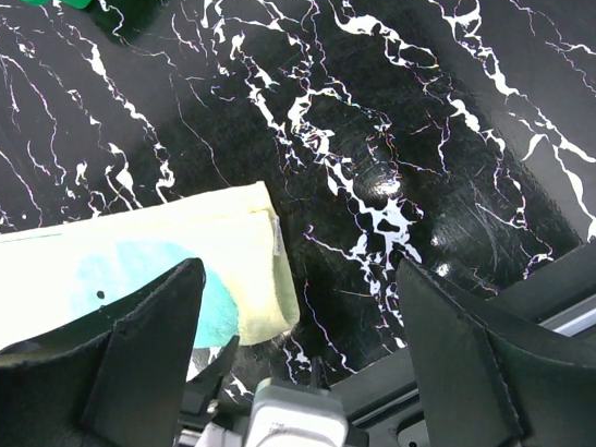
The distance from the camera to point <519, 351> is 7.1 centimetres.
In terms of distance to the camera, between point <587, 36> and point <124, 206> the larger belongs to point <124, 206>.
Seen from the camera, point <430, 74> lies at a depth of 32.0 centimetres.
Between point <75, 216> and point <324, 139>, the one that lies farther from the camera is point <75, 216>.
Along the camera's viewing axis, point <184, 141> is 37.3 centimetres out.
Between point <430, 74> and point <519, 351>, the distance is 29.0 centimetres.
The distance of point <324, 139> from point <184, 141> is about 12.4 centimetres.
